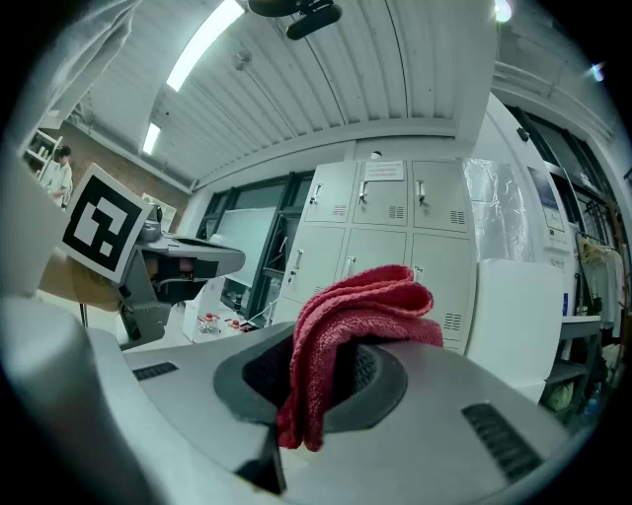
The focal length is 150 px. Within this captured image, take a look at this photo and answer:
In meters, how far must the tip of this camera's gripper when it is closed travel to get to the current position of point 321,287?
0.625

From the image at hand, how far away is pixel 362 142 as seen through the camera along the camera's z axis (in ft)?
4.849

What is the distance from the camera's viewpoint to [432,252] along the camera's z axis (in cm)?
54.3

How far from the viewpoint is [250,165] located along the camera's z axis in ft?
7.436

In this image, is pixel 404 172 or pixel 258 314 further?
pixel 258 314

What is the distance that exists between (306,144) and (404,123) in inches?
47.48

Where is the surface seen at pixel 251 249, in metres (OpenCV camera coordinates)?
(-0.989, -0.004, 2.244)

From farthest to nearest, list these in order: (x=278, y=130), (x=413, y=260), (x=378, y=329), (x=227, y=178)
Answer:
(x=227, y=178), (x=278, y=130), (x=413, y=260), (x=378, y=329)

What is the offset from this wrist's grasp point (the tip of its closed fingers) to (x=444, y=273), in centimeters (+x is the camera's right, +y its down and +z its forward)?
(54.2, 4.7, 39.0)

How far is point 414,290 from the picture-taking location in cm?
6.6

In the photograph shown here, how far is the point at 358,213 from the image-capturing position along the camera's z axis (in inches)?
29.52

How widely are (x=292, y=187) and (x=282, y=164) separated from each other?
1.300 feet

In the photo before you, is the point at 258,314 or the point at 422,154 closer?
the point at 422,154

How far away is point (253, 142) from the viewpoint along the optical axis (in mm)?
2028

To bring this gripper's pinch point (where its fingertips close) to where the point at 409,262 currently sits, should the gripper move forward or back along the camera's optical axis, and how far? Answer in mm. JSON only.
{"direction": "forward", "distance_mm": 470}

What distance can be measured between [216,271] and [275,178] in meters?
2.686

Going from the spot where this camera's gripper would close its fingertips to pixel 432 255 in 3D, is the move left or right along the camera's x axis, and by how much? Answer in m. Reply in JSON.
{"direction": "right", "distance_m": 0.506}

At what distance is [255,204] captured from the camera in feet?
8.755

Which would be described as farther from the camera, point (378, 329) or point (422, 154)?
point (422, 154)

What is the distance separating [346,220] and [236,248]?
224.4cm

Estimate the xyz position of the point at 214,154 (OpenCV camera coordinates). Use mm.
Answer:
(-2027, -1937, 2411)

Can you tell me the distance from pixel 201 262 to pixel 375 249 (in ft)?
2.159

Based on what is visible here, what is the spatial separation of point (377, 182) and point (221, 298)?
262.1cm

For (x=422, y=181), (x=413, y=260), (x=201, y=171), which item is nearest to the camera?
(x=413, y=260)

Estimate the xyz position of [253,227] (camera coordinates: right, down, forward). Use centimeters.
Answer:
(-101.8, -36.7, 237.8)

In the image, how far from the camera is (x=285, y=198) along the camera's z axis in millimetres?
2113

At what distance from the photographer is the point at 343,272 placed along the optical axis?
0.693 metres
